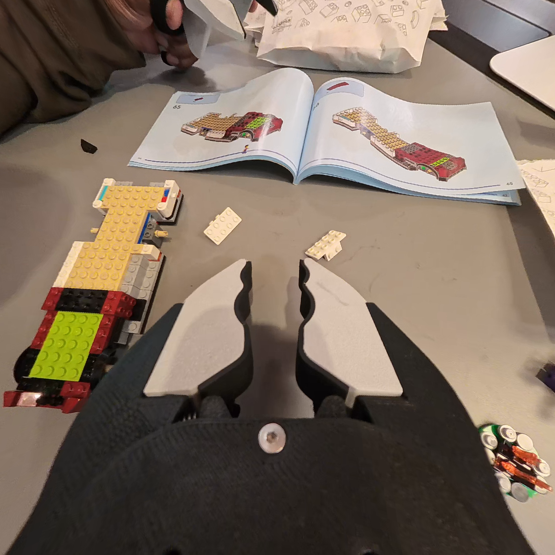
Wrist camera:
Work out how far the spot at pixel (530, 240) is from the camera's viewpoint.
about 181 mm
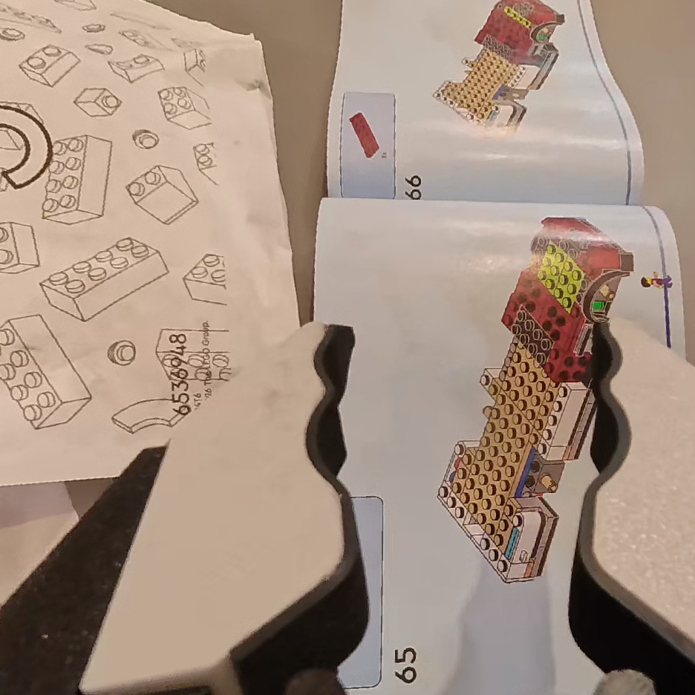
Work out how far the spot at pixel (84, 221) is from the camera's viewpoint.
about 198 mm
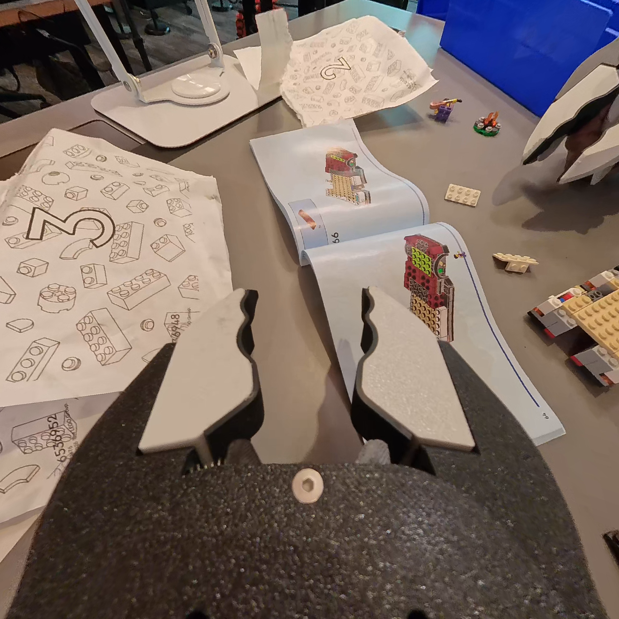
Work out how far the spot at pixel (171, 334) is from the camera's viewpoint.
about 151 mm
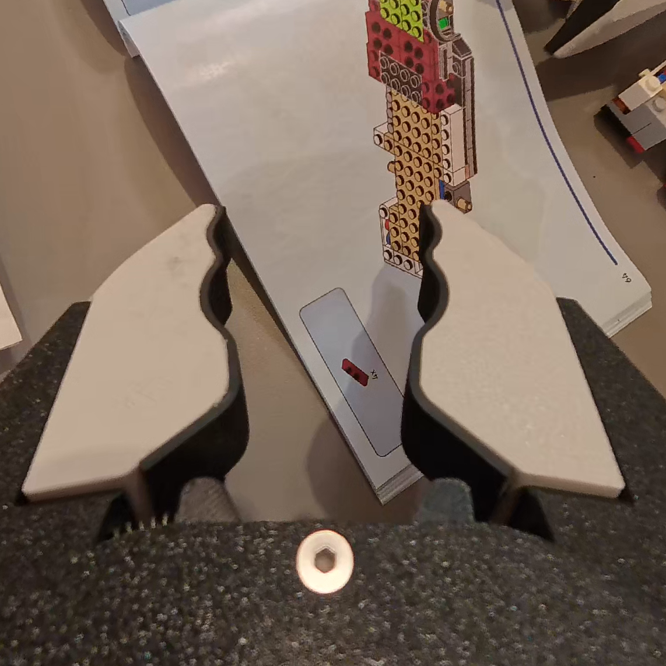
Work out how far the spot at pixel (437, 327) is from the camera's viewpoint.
about 86 mm
